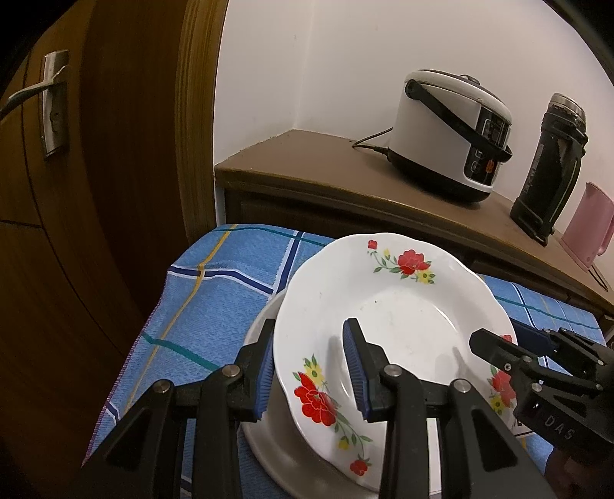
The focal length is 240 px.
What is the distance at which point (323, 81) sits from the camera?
1.588 feet

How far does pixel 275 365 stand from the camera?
0.296 feet

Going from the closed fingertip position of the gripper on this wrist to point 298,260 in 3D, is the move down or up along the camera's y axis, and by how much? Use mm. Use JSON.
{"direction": "up", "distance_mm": 36}

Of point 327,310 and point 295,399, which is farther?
point 327,310

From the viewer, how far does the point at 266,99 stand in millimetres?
345

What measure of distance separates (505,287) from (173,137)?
432mm

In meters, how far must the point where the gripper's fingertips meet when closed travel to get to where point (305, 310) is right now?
0.01

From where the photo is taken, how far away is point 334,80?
1.566 ft

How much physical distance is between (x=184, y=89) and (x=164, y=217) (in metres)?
0.15

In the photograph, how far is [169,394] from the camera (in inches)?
2.33

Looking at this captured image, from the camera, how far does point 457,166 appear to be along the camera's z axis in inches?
10.57

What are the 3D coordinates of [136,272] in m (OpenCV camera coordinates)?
(-0.295, 0.018, 0.322)

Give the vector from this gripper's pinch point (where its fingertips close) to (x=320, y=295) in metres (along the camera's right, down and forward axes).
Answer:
(0.007, -0.016, 0.002)

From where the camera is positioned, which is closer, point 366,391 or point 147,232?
point 366,391

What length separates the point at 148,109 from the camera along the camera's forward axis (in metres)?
0.16

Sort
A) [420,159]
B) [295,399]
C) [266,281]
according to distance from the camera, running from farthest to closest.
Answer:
1. [420,159]
2. [266,281]
3. [295,399]

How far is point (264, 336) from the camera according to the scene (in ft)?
0.33

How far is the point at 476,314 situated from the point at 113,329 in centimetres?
55.7

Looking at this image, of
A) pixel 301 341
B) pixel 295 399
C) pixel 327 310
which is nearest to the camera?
pixel 295 399

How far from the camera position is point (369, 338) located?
0.14 meters

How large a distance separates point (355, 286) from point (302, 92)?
1.941ft

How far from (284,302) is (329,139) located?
0.51m

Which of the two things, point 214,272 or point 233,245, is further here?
point 233,245

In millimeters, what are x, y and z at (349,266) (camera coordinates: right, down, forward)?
(26, 3, 153)

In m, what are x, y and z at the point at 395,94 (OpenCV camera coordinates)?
(0.227, -0.437, 0.467)

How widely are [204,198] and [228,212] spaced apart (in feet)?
0.21

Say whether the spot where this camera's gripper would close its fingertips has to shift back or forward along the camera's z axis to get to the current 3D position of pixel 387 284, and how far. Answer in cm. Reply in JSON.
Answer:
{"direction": "forward", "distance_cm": 3.3}
